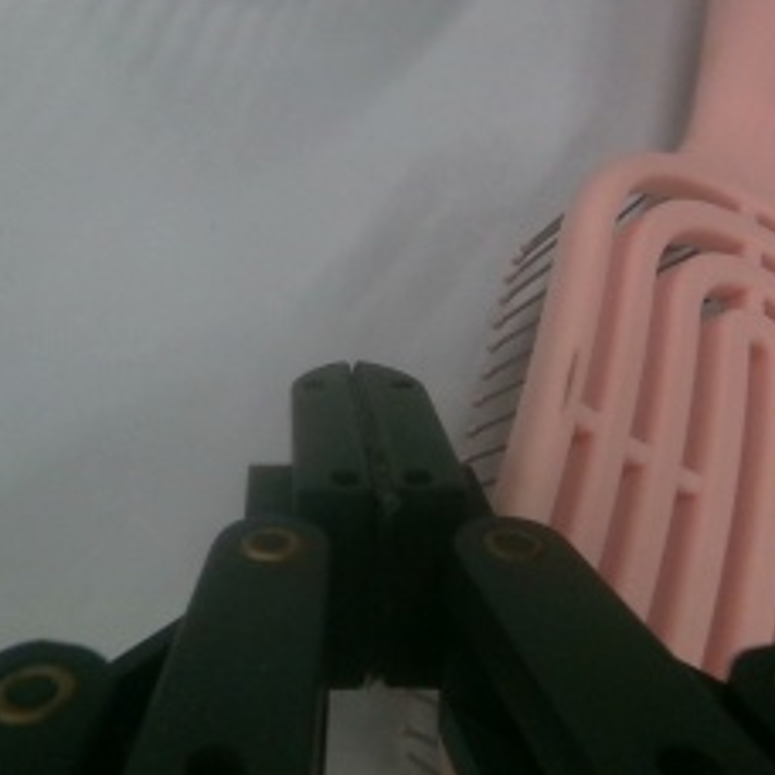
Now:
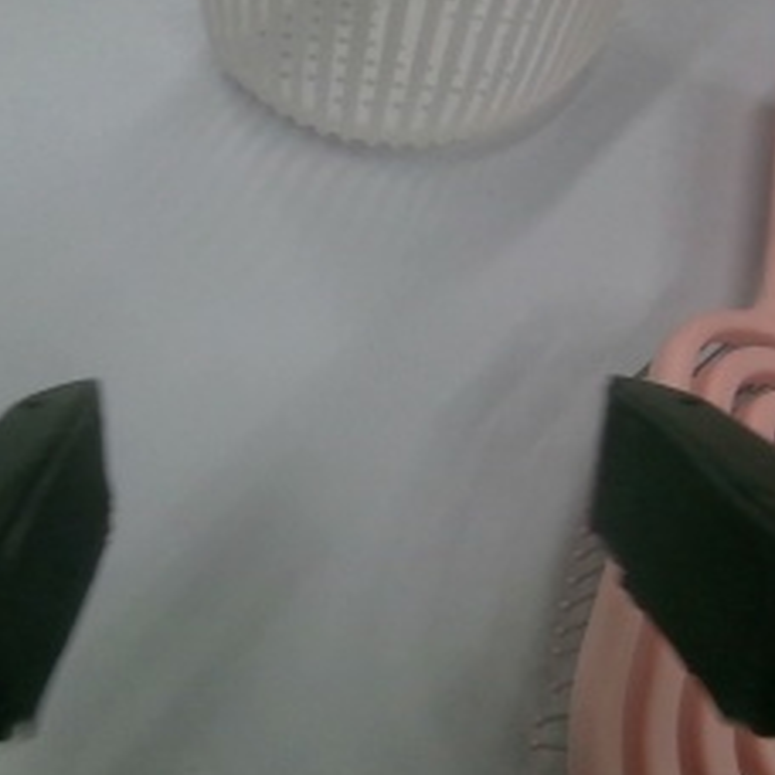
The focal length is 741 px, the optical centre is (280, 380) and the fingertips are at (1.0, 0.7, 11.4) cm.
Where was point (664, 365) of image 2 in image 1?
[579, 219]
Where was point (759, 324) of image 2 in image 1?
[687, 171]
